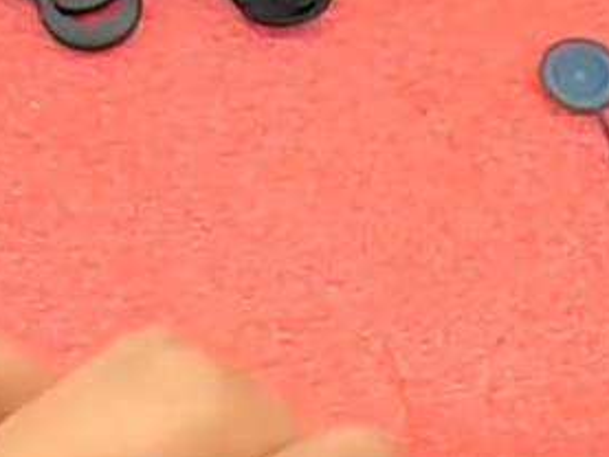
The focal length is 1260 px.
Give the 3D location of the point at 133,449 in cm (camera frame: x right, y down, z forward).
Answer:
(-1.4, 1.8, 10.3)

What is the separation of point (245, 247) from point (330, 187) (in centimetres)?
1.4

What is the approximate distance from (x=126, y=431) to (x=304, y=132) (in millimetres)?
73

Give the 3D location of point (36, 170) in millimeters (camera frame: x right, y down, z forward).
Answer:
(-35, -8, 165)

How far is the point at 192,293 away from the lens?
0.524 feet

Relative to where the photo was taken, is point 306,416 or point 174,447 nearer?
point 174,447

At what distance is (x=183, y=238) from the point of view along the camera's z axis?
0.162m

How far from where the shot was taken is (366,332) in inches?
6.24

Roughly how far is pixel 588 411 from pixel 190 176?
59mm

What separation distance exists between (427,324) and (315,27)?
0.045 m

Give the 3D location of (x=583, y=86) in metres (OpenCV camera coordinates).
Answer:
(0.038, -0.019, 0.170)

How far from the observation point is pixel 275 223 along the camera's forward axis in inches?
6.43

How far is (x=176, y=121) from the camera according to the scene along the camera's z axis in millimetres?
169

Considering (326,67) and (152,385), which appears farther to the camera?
(326,67)

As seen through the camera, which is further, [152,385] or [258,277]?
[258,277]

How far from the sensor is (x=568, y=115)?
17.0 cm

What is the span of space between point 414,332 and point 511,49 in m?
0.044

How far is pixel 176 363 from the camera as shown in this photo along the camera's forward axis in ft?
0.349

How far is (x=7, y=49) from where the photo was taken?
17.2 centimetres

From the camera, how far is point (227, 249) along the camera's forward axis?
16.2 centimetres
